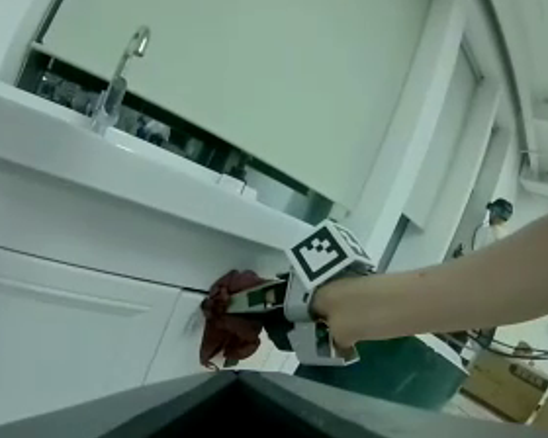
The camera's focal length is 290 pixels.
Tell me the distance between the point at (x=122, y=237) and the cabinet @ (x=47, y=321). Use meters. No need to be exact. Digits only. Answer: 0.14
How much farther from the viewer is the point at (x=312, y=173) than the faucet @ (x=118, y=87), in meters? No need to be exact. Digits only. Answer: 0.84
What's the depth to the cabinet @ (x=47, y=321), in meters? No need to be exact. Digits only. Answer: 0.28
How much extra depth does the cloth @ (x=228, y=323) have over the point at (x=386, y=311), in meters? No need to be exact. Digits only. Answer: 0.08
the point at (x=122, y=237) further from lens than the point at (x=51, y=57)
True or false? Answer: false
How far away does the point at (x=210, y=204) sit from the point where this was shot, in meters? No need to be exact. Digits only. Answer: 0.33
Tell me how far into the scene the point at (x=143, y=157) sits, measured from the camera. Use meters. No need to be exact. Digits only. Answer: 0.26
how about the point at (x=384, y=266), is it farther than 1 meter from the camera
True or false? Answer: true
